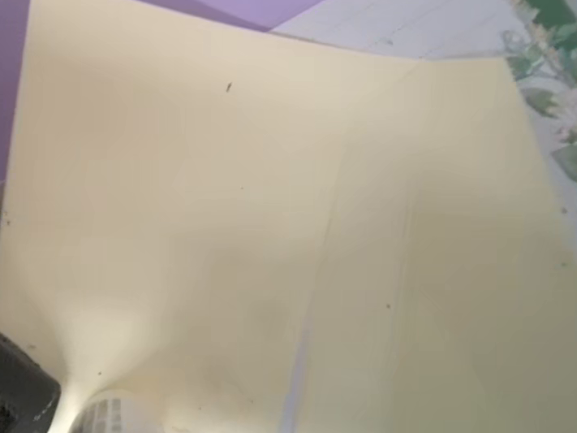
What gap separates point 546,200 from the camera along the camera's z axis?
0.565ft

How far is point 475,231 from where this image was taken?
16.6cm

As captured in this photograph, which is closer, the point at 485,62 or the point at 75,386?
the point at 75,386

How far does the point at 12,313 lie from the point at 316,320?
82 millimetres

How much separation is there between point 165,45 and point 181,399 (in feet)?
0.297

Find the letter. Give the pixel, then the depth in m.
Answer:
[415, 2], 0.167 m

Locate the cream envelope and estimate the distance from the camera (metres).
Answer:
(282, 230), 0.155 metres

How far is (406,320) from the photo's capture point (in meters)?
0.162

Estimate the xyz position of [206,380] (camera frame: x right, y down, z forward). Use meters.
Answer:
(-0.023, 0.041, 0.150)

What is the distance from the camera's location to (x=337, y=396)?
158 millimetres

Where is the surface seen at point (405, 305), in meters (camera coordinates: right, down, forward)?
(0.027, 0.021, 0.162)

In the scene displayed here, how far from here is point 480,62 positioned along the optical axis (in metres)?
0.170

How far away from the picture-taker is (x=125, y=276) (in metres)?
0.145

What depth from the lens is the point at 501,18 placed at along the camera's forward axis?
172 mm

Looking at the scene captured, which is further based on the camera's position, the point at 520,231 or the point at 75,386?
the point at 520,231

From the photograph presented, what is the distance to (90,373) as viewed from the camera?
14.3cm

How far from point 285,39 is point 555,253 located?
86mm

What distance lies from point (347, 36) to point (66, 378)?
11.7 cm
